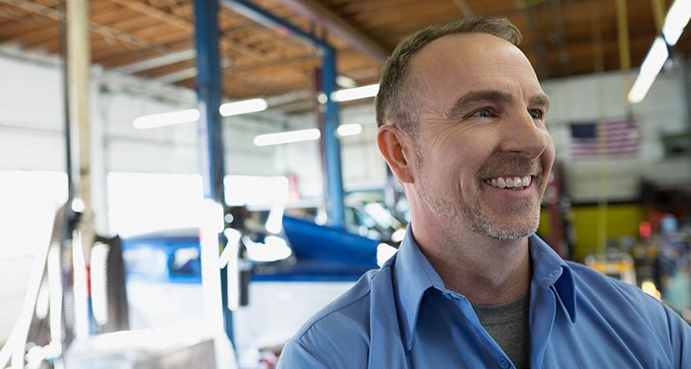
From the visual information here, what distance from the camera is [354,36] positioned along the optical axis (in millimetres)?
9109

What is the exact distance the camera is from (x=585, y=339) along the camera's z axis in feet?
4.31

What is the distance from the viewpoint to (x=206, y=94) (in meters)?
4.61

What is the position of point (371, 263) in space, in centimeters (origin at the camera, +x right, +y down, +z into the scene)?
(22, 66, 461)

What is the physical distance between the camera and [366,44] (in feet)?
31.3

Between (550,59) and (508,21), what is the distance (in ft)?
45.1

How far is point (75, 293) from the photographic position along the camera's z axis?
9.29 ft

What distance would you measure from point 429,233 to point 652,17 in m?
11.9

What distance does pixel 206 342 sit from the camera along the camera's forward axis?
2.16 meters

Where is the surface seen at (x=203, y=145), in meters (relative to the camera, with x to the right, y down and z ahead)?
(-1.21, -0.34, 4.66)

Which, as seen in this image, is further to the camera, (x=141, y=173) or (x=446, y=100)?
(x=141, y=173)

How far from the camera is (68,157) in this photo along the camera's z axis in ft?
10.1

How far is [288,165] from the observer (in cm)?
1873

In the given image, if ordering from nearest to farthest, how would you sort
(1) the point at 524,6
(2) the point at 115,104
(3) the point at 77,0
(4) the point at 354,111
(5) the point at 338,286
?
(3) the point at 77,0 < (5) the point at 338,286 < (1) the point at 524,6 < (2) the point at 115,104 < (4) the point at 354,111

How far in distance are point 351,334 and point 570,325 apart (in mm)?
540

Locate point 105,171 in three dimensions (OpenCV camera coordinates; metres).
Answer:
(-5.31, -0.28, 12.14)

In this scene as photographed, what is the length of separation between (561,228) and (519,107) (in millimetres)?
12650

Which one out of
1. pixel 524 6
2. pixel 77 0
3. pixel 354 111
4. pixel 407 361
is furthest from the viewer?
pixel 354 111

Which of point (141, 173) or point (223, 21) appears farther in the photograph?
point (141, 173)

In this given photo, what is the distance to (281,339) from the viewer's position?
4395mm

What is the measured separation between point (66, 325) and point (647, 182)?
14.9 meters

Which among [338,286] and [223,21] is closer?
[338,286]

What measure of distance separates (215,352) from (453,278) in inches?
49.3
